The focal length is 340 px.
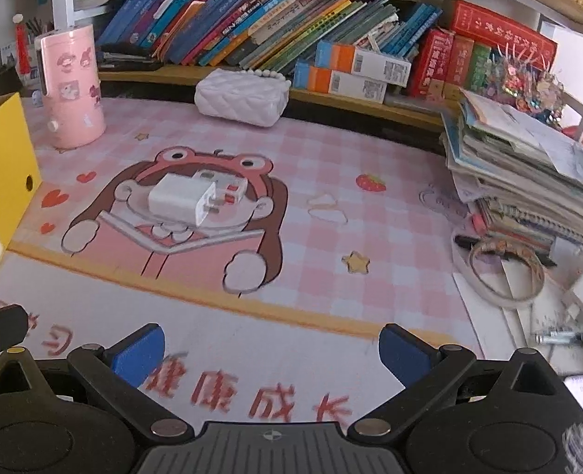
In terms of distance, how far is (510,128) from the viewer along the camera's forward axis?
0.978 feet

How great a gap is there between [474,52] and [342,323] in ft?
1.825

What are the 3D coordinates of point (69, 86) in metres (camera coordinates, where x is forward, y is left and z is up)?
(0.335, 0.272, 0.190)

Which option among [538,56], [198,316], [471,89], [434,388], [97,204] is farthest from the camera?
[471,89]

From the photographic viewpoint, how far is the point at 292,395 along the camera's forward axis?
204mm

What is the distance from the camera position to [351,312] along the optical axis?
25.9 cm

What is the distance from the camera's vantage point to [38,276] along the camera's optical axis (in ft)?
0.774

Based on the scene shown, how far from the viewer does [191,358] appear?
21.2cm

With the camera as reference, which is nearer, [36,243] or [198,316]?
[198,316]

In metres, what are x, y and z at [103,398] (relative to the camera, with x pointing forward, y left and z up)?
(0.061, 0.040, -0.035)

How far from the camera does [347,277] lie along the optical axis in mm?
286

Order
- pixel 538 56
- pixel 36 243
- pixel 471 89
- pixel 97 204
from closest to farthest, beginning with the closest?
pixel 36 243, pixel 97 204, pixel 538 56, pixel 471 89

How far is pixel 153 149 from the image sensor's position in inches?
15.77

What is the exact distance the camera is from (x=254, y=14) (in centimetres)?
48.8

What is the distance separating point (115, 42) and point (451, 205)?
651 millimetres

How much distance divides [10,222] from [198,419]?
0.865ft

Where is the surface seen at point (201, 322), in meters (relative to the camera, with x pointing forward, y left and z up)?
(0.234, 0.063, -0.061)

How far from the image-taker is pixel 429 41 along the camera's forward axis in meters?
0.463

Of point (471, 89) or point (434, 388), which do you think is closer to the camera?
point (434, 388)

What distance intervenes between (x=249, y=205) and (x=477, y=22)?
50.2cm

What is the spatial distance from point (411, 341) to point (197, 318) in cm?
16.8

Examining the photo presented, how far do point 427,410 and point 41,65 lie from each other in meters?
0.475

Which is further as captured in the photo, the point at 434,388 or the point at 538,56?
the point at 538,56
